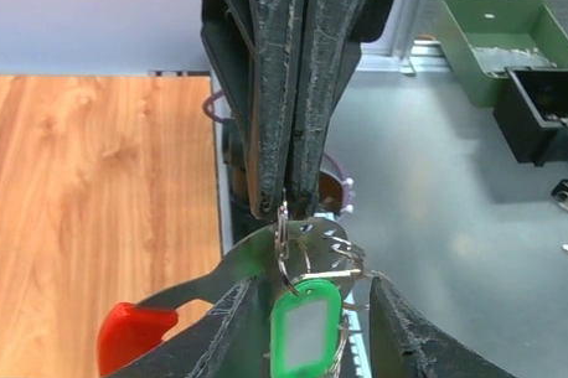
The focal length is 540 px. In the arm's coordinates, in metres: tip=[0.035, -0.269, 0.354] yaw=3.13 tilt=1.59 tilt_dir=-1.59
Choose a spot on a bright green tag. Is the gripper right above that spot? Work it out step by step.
Bright green tag: at (306, 312)
Where the gripper would land: (313, 288)
Offset right in the image ≈ -0.002 m
Offset up in the image ≈ -0.012 m
Image right, in the arm's axes = (cos(yaw), sin(yaw)) = (cos(3.13), sin(3.13)) = (-1.000, 0.012)
Image up, in the arm's axes = (-sin(yaw), cos(yaw)) = (-0.012, -1.000)
Move = offset right × image right + offset up × image up = -0.002 × (-1.000, 0.012) + (-0.012) × (-0.012, -1.000) = (0.002, 0.012) m
New position = tip + move = (0.035, -0.269) + (0.002, 0.012) = (0.037, -0.257) m
Distance to move = √(0.002² + 0.012²) = 0.012 m
Lined up (within 0.02 m)? 0.012 < 0.02, so yes
